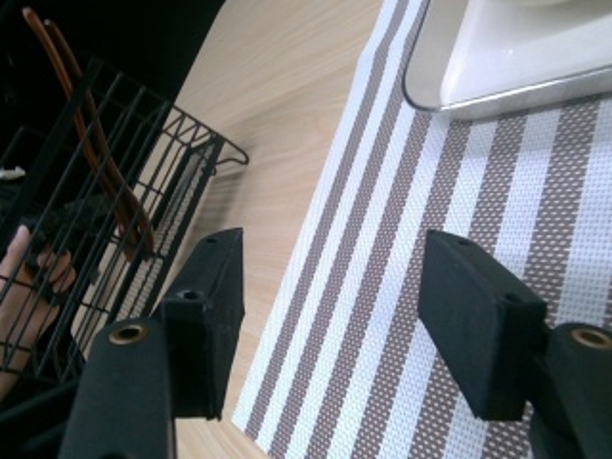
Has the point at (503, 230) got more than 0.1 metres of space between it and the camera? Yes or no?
yes
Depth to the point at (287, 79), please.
0.347 metres
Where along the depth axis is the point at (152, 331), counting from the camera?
0.067 metres
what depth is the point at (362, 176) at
0.212 metres
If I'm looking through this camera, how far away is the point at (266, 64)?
0.406 metres
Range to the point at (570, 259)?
0.122 metres
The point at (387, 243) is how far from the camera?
0.180 metres
